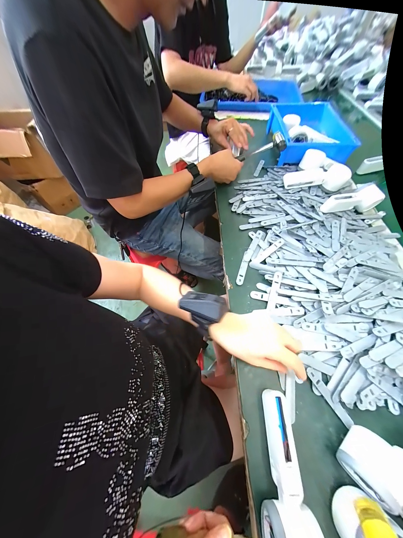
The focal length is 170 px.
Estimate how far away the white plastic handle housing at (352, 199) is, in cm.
44.6
